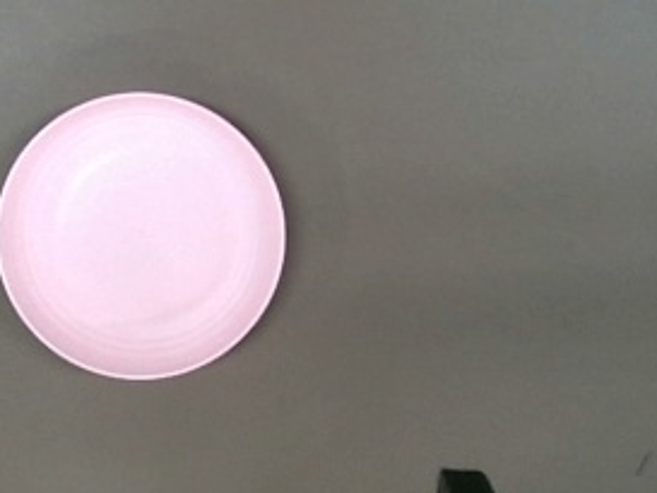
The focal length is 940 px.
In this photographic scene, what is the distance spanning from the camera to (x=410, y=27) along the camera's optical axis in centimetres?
65.5

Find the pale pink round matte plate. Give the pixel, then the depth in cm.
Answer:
[143,232], 64.7 cm

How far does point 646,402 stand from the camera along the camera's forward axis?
2.362 ft

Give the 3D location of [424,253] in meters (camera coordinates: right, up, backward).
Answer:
(0.067, -0.004, -0.682)

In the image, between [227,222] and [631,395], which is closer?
[227,222]

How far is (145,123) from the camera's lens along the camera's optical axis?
24.94 inches

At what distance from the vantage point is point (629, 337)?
710 mm

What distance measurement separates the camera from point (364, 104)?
0.659 metres

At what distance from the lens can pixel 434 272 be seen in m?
0.685

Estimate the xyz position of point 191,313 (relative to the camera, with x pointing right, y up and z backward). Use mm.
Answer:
(-98, -47, -658)

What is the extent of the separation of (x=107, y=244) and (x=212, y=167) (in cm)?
9.2

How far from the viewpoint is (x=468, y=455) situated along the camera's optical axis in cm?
70.9

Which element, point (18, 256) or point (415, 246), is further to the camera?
point (415, 246)

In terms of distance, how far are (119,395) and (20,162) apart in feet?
0.598

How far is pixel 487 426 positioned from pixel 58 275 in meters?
0.328

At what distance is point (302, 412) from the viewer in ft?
2.257

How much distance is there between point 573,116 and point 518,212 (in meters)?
0.078
